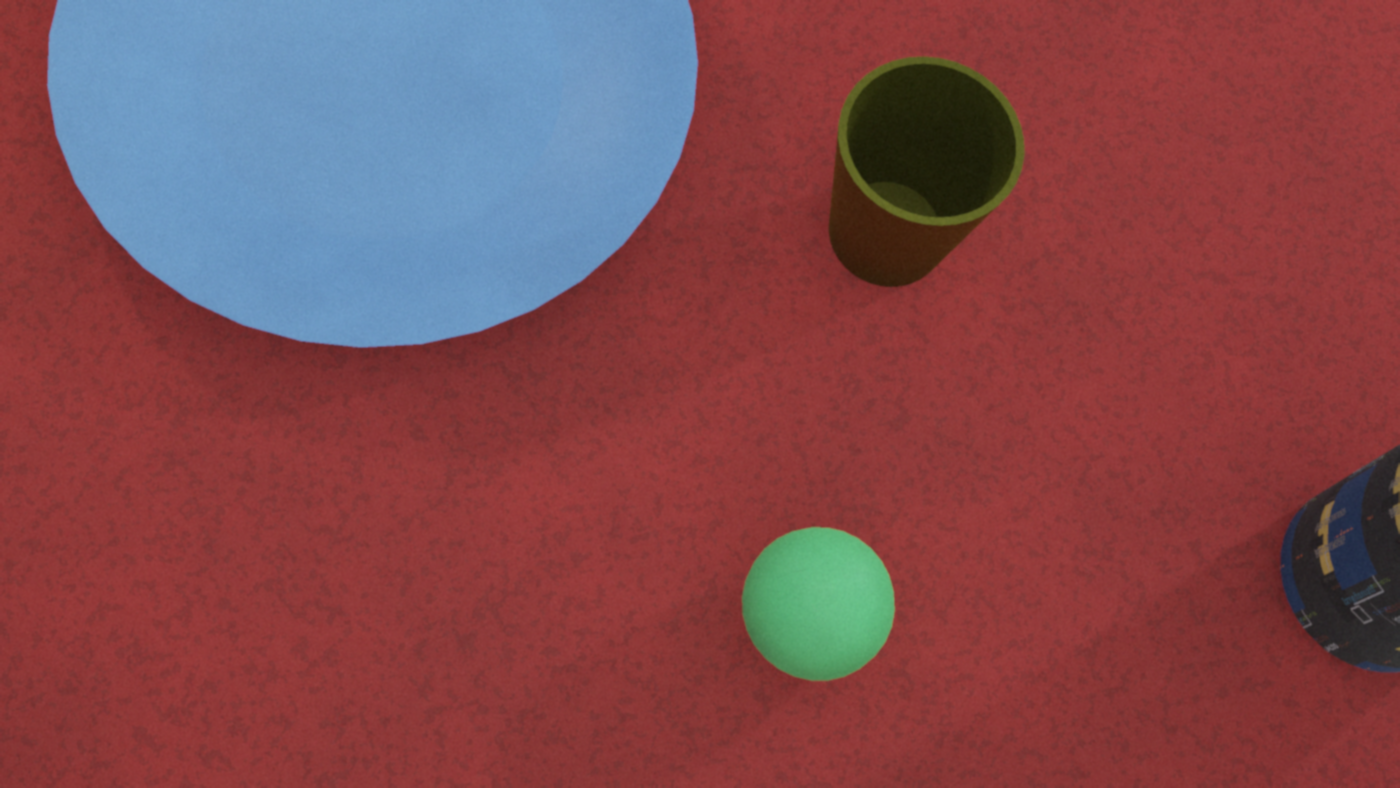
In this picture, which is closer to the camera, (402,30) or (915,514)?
(915,514)

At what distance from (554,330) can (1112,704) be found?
0.818 ft

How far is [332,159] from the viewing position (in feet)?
2.091

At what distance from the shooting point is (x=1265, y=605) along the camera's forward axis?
61.8 centimetres

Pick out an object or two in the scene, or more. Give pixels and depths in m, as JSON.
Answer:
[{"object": "ball", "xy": [818, 603], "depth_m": 0.547}]

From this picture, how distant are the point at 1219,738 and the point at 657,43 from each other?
0.340 metres

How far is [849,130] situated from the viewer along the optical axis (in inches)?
23.53

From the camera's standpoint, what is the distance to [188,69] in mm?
642

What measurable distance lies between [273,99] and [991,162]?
279 millimetres

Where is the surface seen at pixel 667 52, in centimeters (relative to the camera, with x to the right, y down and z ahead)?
(-1.3, -13.5, 64.9)

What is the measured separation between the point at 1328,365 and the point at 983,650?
18.8 cm

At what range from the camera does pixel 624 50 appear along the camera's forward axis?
2.151 feet

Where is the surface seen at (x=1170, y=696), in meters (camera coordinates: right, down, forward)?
(0.173, 0.111, 0.602)

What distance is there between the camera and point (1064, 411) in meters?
0.636

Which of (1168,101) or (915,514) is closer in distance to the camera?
(915,514)

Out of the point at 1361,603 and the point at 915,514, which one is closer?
the point at 1361,603

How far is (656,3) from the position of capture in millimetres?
656

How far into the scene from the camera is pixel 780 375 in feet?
2.066
